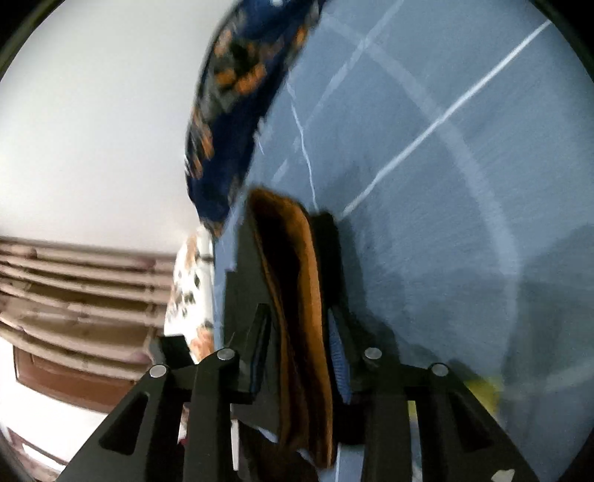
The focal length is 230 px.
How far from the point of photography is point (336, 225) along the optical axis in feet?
0.56

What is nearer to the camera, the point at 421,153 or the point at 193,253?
the point at 421,153

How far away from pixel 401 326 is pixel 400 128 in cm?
11.6

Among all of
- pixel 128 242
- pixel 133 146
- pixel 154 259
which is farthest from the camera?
pixel 154 259

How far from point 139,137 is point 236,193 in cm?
39.7

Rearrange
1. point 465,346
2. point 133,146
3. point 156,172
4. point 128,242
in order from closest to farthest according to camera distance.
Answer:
point 465,346 < point 133,146 < point 156,172 < point 128,242

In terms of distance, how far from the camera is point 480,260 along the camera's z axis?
7.3cm

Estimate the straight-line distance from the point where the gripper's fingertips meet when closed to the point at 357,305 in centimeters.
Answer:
4.2

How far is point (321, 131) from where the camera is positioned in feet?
0.66

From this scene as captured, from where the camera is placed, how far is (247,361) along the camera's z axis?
7.7 cm

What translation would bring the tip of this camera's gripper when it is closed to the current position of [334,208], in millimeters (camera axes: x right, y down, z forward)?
(30, -70, 46)

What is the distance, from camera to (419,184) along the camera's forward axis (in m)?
0.10

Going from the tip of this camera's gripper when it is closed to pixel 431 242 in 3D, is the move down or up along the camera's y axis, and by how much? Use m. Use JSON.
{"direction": "up", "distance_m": 0.041}

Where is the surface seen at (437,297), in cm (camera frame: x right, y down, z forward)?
(6.7, 2.2, 9.2)

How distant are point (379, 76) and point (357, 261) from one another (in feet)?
0.46

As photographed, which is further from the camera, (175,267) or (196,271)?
(175,267)

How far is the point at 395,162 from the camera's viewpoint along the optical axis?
4.74 inches

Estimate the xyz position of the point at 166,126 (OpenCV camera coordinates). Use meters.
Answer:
(-0.373, -0.363, 0.514)

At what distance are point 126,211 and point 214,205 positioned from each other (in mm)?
567

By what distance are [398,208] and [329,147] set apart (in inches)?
3.99

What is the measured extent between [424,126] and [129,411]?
0.18 m

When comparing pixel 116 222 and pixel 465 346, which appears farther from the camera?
pixel 116 222

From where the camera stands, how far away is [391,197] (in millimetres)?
123

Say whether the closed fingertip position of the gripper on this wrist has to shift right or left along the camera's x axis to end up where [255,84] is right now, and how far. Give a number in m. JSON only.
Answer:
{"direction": "left", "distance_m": 0.067}

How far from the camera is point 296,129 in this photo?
252 millimetres

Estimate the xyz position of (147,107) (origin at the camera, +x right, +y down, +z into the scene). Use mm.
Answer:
(-404, -394, 432)

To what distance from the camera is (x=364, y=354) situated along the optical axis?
0.251 feet
